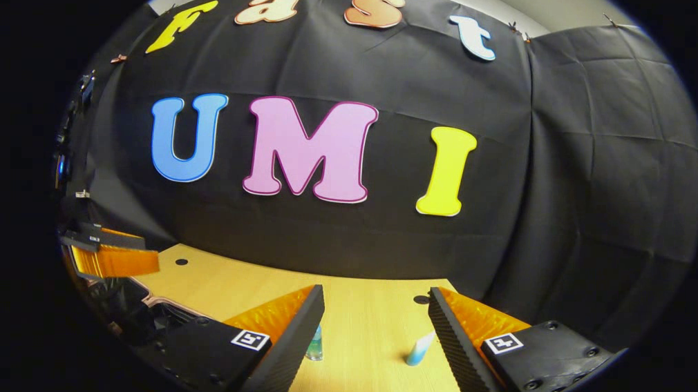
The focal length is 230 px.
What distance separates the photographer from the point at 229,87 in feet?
1.700

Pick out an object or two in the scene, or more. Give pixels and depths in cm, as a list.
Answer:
- table (361, 324): 48.8 cm

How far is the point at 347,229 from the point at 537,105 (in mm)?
915

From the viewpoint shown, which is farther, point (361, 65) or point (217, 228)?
point (217, 228)

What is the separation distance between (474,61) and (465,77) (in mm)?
107

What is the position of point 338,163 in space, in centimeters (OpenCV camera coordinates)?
(-3.0, -10.0, 59.2)

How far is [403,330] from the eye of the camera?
1.519 ft

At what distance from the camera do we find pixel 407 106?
565 mm

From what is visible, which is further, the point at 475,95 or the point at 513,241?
the point at 513,241

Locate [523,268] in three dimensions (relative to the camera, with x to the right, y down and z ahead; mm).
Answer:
(651, 324, 599)

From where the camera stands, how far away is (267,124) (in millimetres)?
556

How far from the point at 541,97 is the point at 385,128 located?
2.295ft

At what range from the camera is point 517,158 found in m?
0.620

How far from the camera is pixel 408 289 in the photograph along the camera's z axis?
0.669 meters

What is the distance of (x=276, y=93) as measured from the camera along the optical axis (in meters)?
0.536

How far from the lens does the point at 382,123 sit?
1.879 ft

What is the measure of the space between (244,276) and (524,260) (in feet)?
3.307

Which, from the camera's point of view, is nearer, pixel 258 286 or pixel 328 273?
pixel 258 286
